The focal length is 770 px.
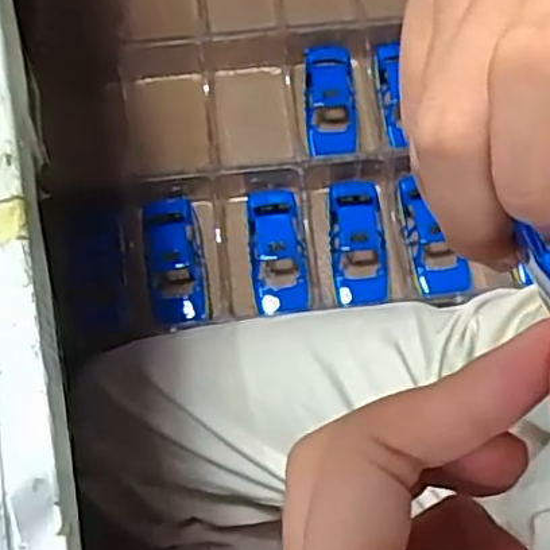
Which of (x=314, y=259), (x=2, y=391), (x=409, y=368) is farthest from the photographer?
(x=314, y=259)

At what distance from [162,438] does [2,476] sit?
0.335 meters

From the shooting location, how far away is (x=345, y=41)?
0.788m

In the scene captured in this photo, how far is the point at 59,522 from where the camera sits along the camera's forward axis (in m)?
0.256

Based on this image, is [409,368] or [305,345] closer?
[409,368]

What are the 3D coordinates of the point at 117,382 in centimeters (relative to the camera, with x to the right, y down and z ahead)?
(-12.0, 8.2, 59.2)

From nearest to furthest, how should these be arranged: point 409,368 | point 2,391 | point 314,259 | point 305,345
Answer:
1. point 2,391
2. point 409,368
3. point 305,345
4. point 314,259

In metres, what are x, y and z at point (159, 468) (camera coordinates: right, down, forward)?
(-0.092, 0.155, 0.610)

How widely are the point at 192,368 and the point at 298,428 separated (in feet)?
0.319

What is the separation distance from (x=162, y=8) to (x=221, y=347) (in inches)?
19.91

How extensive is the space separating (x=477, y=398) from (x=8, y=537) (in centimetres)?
19.1

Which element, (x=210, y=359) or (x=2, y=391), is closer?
(x=2, y=391)

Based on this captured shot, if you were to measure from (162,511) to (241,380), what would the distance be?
0.537 feet

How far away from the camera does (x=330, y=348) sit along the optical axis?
0.518 m

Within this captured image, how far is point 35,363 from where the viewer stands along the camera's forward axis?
11.05 inches

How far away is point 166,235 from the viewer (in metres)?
0.716

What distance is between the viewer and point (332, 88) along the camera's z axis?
0.760 m

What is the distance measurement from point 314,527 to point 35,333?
0.627ft

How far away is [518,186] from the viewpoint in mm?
125

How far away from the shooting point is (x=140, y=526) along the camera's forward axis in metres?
0.651

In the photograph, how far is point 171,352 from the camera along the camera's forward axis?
59.6cm

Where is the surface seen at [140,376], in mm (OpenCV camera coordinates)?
(-103, 78, 591)
